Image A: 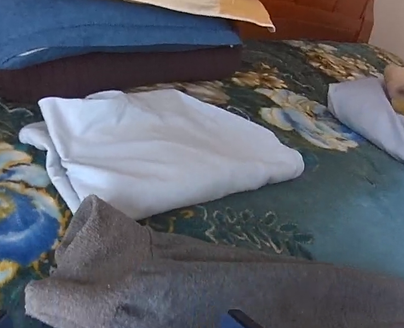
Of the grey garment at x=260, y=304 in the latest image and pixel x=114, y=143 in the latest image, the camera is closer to the grey garment at x=260, y=304 in the latest image.
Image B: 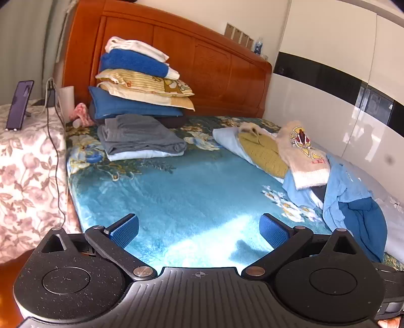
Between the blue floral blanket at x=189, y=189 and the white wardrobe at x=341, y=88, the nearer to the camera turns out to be the blue floral blanket.
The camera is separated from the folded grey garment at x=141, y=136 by 21.4 inches.
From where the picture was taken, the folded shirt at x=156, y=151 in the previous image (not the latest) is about 14.4 inches away.
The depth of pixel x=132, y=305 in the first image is 8.3 inches.
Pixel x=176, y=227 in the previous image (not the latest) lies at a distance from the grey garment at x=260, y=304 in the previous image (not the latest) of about 4.2 inches.
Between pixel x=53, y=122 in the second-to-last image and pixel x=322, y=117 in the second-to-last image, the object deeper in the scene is pixel x=322, y=117 in the second-to-last image.
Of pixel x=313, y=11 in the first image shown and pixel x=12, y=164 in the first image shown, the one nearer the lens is pixel x=12, y=164 in the first image shown.
